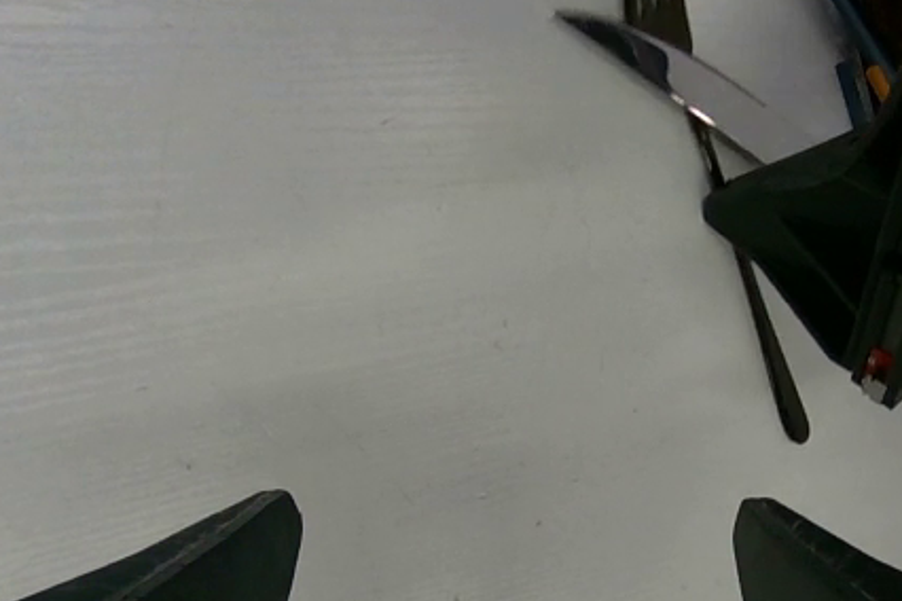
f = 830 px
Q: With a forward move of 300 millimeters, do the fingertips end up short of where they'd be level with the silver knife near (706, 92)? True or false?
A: False
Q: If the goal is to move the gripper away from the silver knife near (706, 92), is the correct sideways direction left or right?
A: Left
